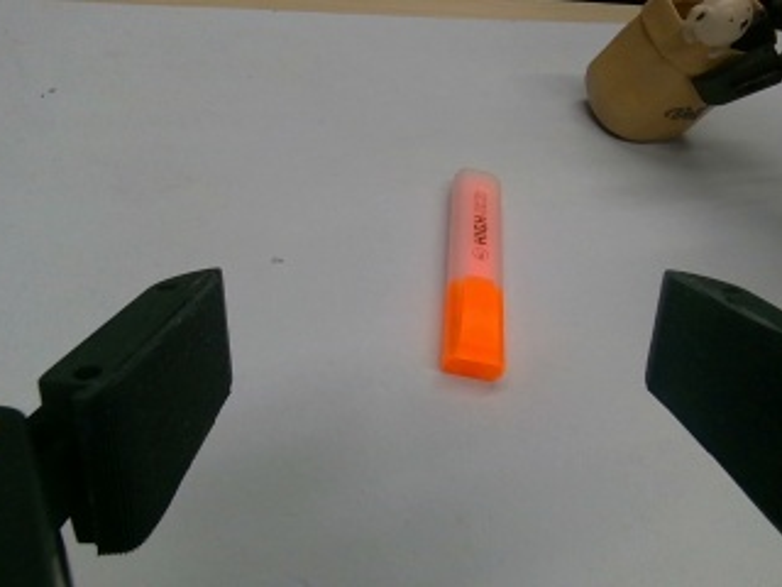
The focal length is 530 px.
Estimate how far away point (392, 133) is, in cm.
30.6
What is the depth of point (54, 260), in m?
0.206
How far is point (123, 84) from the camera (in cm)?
28.4
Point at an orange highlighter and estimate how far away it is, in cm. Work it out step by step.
Location: (472, 326)
Edges: (448, 275), (499, 275)
Size in pixels = 499 − 448 = 51 px
Real size ≈ 2.2 cm
Distance = focal length × real size ÷ size in pixels = 530 × 2.2 ÷ 51 = 22.9 cm
